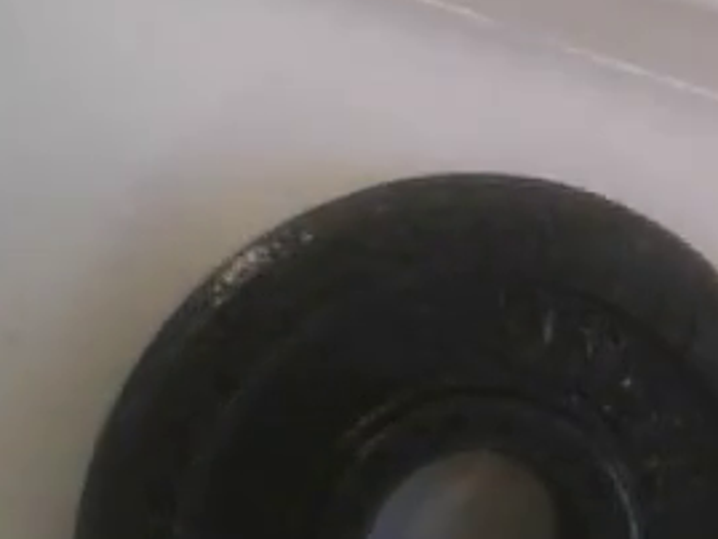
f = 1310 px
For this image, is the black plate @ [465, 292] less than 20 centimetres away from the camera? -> Yes
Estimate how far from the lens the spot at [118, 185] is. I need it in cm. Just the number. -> 16.7
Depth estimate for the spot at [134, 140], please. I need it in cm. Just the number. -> 16.7
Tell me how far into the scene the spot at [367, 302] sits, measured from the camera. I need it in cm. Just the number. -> 15.7
